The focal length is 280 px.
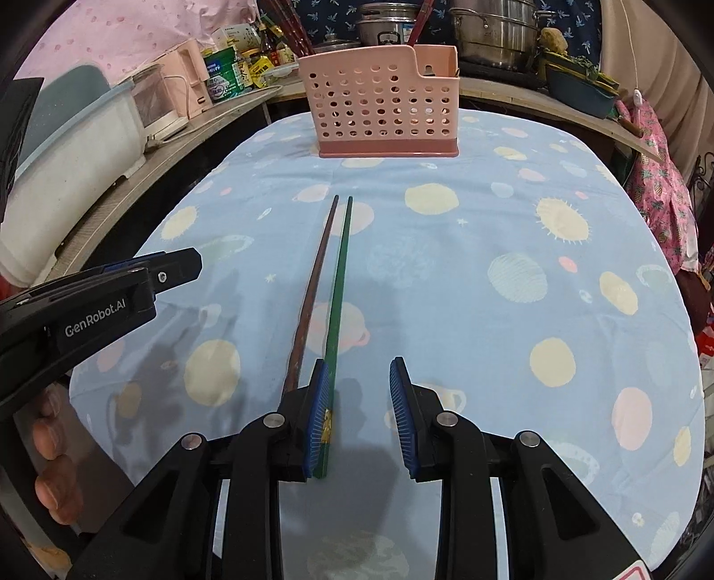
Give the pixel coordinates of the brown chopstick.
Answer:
(312, 285)

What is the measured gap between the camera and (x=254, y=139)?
1.447 feet

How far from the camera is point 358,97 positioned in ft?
0.84

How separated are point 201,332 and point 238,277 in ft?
0.19

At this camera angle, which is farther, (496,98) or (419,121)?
(496,98)

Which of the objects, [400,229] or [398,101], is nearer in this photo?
[400,229]

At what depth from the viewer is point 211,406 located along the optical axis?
0.16 meters

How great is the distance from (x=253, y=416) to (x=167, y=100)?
31.16 inches

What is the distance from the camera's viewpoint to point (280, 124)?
47.8 cm

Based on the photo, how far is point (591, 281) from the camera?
0.17 meters

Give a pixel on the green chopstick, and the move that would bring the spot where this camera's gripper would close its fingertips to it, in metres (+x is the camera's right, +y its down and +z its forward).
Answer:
(335, 312), offset (-0.017, -0.028, 0.059)

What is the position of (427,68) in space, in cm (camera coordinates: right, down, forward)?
(8.7, -29.4, 25.2)

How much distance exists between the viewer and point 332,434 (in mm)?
141

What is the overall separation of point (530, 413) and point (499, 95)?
0.63 m

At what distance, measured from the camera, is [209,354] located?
0.18 meters

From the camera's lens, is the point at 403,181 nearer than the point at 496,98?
Yes

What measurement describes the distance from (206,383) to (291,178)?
251 mm

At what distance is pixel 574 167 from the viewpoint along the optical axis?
0.27 meters

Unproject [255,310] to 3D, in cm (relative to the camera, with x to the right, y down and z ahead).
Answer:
(-7.9, 0.8, 20.0)
